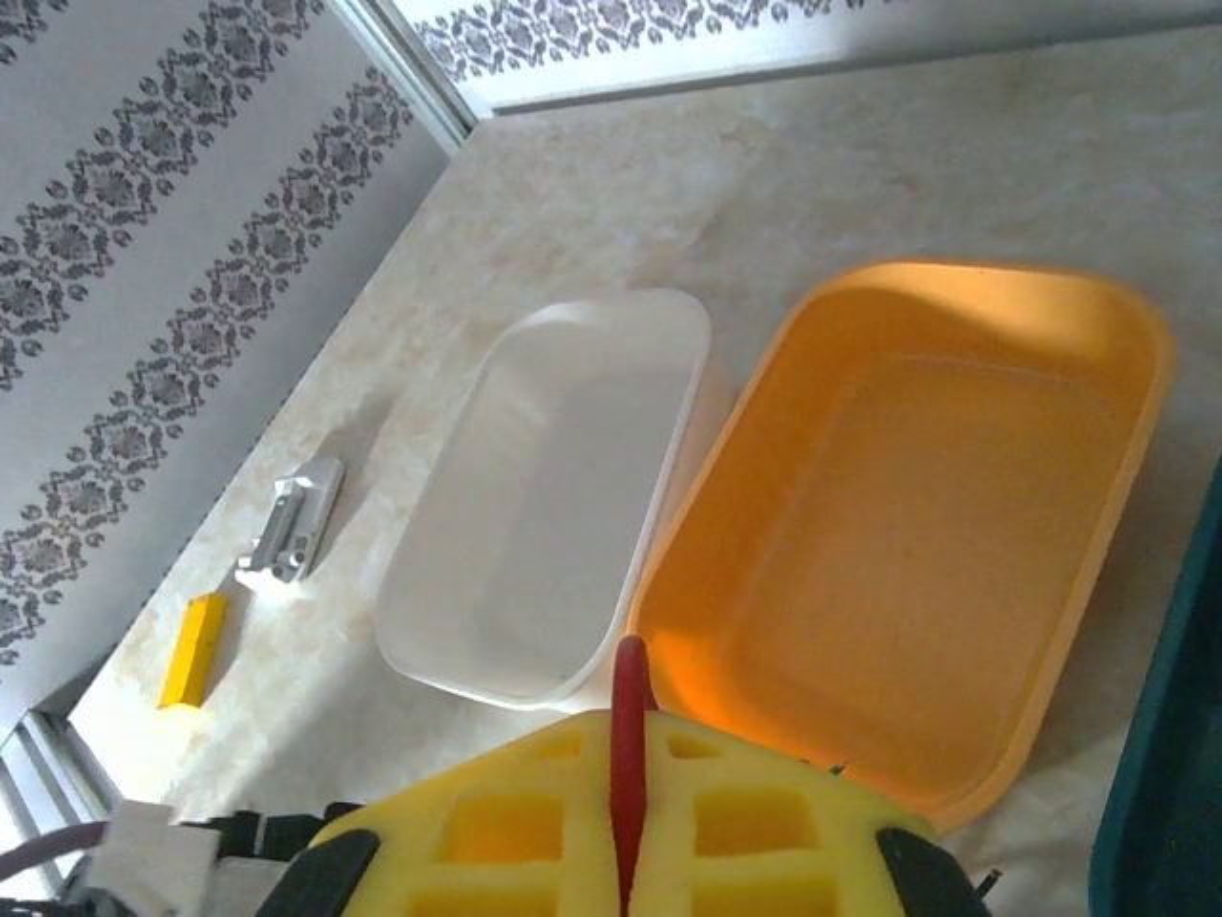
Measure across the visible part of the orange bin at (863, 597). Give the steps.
Actual span ≈ 16.2 cm
Opposite edges: (728, 424), (1093, 584)
Span in pixels = √((1093 - 728)² + (584 - 424)²) = 399 px
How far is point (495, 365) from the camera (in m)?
0.484
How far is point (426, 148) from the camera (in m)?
0.848
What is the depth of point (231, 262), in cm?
71.8
